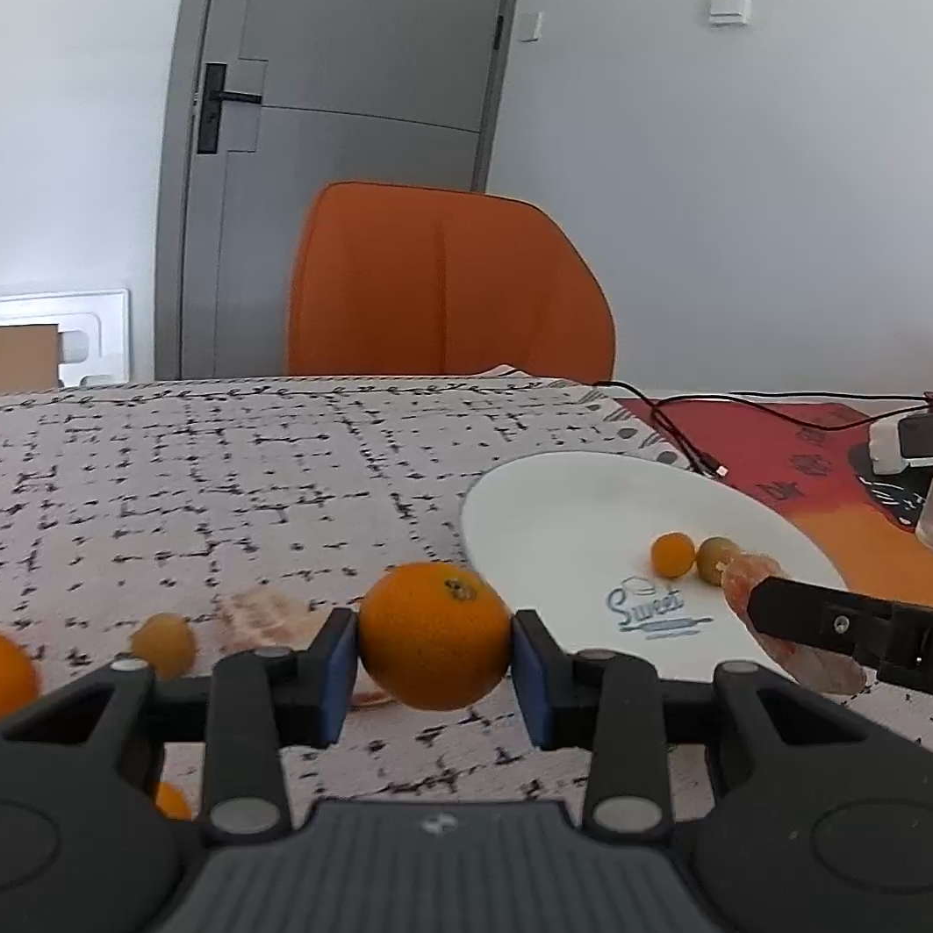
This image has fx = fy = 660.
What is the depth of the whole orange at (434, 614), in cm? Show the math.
Actual span ~ 3.2 cm
Edges: (434, 562), (434, 711)
Apparent span = 711 - 562 = 149 px
Distance = focal length * actual span / apparent span = 660 * 3.2 / 149 = 14.2 cm
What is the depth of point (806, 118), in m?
0.801
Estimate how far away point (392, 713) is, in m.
0.238
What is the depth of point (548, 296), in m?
0.883
